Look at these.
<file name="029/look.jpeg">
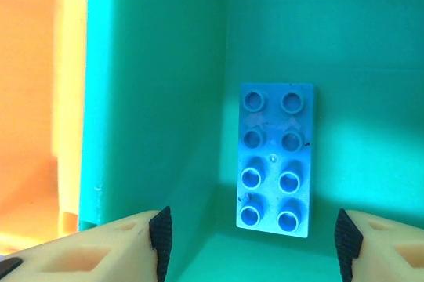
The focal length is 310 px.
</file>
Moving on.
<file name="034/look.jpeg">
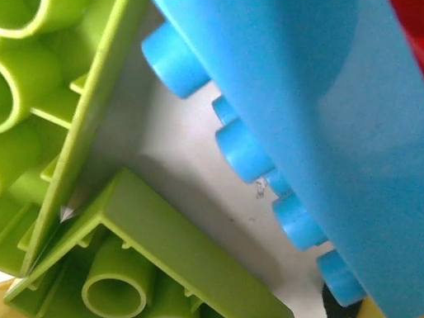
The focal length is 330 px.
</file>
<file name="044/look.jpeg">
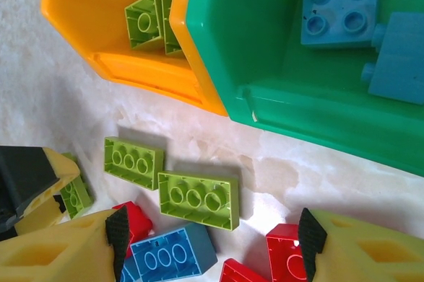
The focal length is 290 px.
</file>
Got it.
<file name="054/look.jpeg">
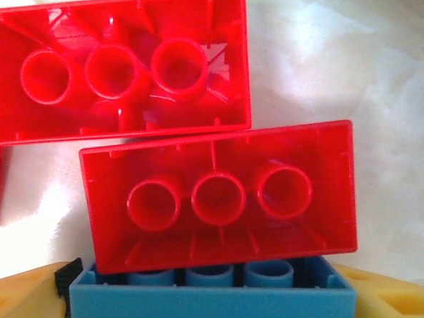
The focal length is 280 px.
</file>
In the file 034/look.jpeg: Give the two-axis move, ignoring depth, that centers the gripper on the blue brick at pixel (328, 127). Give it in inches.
right: 0.6in; up: 2.3in
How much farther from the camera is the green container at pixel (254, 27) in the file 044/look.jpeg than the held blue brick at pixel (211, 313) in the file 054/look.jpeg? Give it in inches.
2.6in
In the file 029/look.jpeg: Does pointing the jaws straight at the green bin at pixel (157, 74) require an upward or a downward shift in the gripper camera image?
up
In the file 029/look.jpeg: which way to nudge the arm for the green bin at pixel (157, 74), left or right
left
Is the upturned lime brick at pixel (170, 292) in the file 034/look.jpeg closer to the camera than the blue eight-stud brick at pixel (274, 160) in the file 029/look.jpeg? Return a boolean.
true
